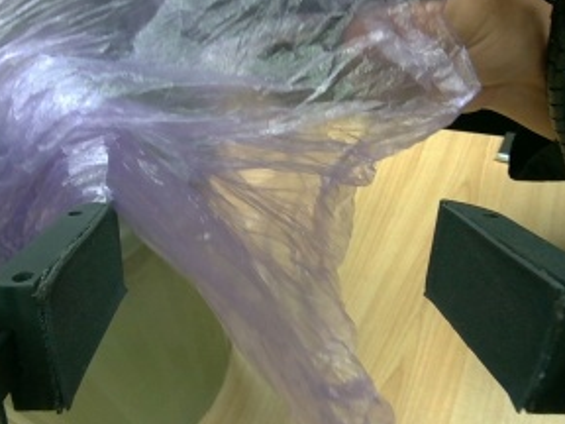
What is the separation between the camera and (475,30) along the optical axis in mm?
193

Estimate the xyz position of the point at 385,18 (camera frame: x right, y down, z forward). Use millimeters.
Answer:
(39, -74, 167)

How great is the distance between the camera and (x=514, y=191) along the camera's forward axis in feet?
1.47

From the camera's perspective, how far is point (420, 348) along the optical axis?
327 millimetres

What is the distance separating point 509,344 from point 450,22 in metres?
0.15

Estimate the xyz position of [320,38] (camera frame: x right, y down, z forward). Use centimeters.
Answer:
(1.4, -6.5, 16.2)

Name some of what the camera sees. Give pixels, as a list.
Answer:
- purple plastic bag (218, 181)

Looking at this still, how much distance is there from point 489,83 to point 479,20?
0.04 m

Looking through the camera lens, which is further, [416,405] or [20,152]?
[416,405]

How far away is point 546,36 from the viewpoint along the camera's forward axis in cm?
21.2

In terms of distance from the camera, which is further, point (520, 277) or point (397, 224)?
point (397, 224)

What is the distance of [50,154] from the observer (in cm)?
11.8

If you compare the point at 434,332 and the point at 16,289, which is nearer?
the point at 16,289

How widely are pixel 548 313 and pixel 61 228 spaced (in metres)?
0.09

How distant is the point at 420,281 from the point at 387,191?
0.13 m

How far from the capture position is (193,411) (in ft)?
0.92

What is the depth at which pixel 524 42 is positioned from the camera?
20.7 centimetres

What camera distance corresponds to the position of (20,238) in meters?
0.12
